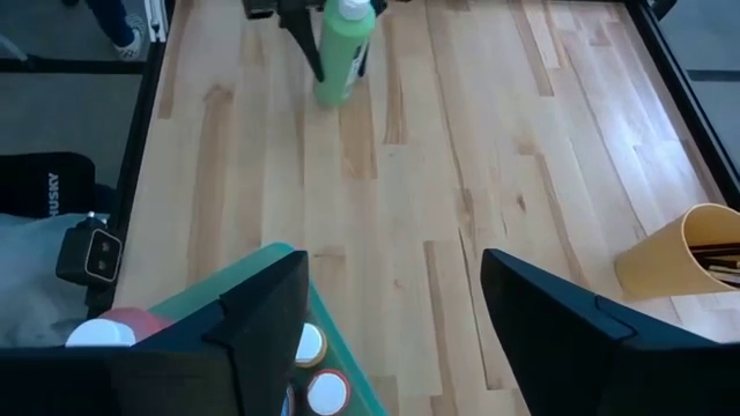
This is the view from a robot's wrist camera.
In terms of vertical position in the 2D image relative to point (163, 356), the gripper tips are further up.
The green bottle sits 29.3 centimetres from the gripper's fingertips.
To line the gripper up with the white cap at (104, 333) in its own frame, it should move 15.8 centimetres to the left and 8.5 centimetres down.
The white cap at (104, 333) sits 19.3 centimetres from the gripper's fingertips.
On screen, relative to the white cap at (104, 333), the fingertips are higher.
